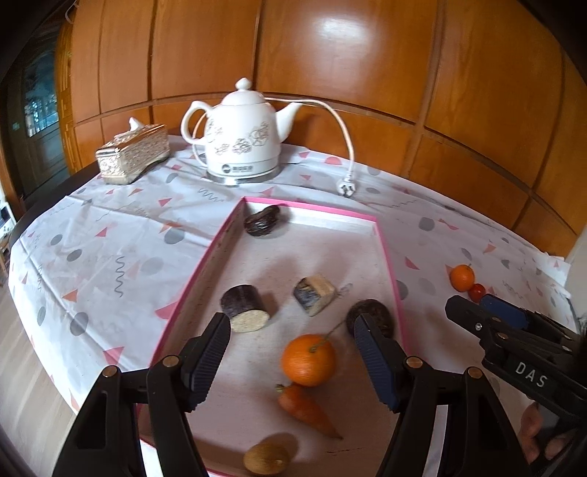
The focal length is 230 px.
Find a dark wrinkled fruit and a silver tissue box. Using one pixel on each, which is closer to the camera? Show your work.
Dark wrinkled fruit: pixel (261, 222), depth ≈ 25.6 cm
Silver tissue box: pixel (123, 158), depth ≈ 34.9 cm
Comparison: 25.6 < 34.9
Closer to the camera: dark wrinkled fruit
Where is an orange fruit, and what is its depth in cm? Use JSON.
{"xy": [308, 360], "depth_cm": 14.0}
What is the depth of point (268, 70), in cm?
38.2
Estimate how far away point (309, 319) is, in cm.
20.0
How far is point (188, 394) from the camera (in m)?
0.06
